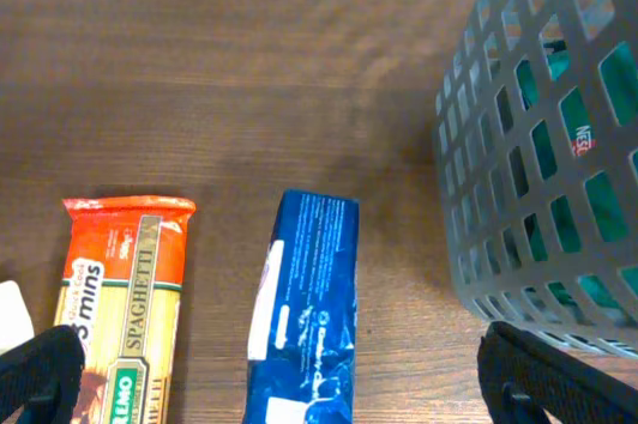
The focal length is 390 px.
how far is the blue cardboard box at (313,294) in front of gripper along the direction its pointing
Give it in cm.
12.1
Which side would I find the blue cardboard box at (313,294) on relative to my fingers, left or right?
right
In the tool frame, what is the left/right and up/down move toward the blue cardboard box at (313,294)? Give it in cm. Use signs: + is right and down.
1.4, 8.0
